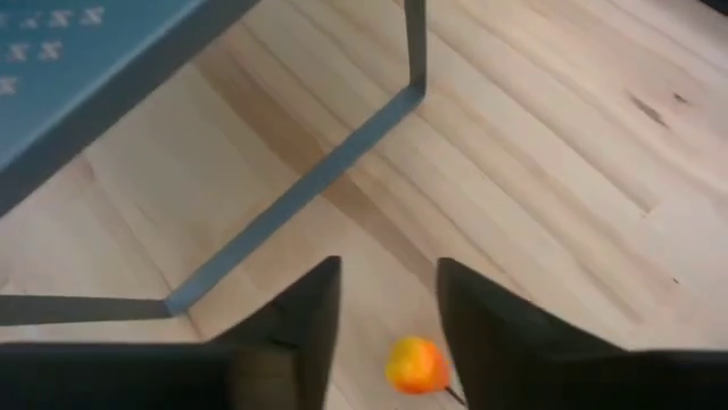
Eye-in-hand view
From the camera, how far is the table seen at (570,171)? The table seen at (570,171) sits about 227 millimeters away.
distance from camera to the small fruit seen at (414,363)? 191 millimeters, roughly.
I'd like the distance from the camera to point (708,259). It's about 205 millimeters away.
Camera distance of point (35,268)? It's 264 millimeters away.
Estimate how far from the lens point (42,309) is. Somewhere near 158 millimeters.
